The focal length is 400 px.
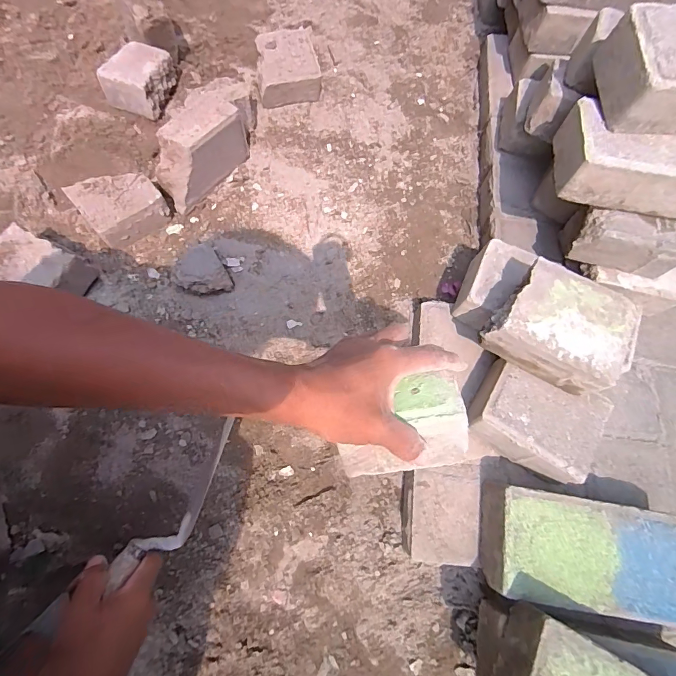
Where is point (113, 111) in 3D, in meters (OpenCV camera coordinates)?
(-0.387, -0.391, 0.672)

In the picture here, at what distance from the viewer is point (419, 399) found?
1.031 feet

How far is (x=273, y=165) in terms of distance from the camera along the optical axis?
2.194 feet

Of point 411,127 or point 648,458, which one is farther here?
point 411,127

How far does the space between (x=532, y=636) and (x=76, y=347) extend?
0.423m

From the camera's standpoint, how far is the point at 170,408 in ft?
0.874

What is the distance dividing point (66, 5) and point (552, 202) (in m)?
0.945

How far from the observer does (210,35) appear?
0.757m

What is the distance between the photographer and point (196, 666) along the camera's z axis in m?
0.458

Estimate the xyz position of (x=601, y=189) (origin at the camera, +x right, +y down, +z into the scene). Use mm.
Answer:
(292, -165, 431)

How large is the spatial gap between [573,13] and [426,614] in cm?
83.7

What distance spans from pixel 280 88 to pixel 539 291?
0.558 metres

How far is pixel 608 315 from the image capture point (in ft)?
1.348

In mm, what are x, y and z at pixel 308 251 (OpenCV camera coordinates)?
(-47, -139, 630)

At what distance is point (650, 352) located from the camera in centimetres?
54.5

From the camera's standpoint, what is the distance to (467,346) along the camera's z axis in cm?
52.7

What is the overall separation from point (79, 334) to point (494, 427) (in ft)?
1.291

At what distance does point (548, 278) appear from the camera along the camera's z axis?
424mm

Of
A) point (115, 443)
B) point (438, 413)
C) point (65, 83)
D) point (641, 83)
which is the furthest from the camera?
point (65, 83)

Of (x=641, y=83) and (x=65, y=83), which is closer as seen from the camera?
(x=641, y=83)

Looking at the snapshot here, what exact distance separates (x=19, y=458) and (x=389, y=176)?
681mm

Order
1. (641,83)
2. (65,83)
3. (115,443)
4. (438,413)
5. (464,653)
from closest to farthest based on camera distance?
(438,413) < (641,83) < (464,653) < (115,443) < (65,83)
